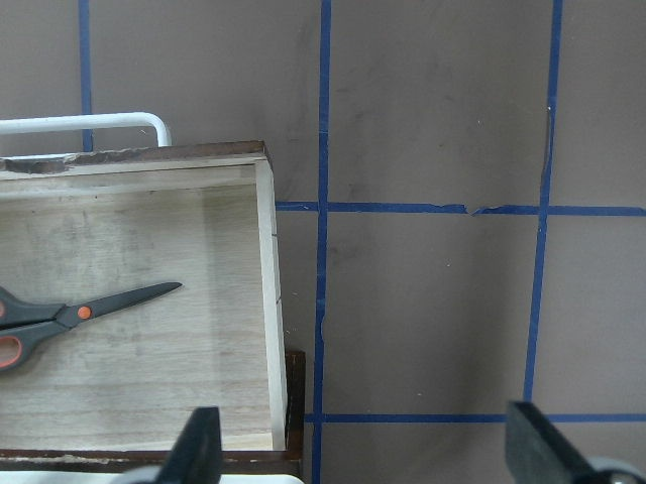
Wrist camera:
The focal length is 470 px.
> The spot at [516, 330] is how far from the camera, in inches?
20 inches
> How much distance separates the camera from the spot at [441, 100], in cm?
48 centimeters
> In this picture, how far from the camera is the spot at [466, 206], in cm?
50 centimeters
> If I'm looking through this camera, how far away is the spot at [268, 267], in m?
0.35 meters
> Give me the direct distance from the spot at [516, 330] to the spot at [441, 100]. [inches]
10 inches
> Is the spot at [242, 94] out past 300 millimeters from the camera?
yes
